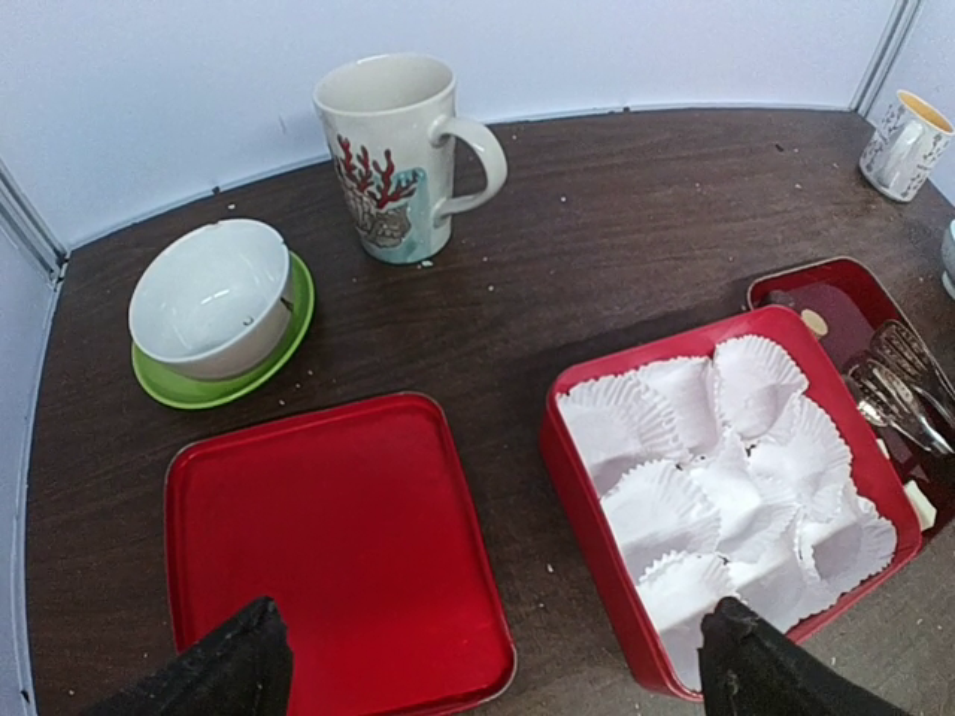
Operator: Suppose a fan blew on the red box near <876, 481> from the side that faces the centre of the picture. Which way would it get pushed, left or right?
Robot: Right
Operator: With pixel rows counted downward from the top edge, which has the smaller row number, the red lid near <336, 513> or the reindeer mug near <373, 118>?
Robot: The reindeer mug
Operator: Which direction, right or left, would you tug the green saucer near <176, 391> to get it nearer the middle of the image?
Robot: Right
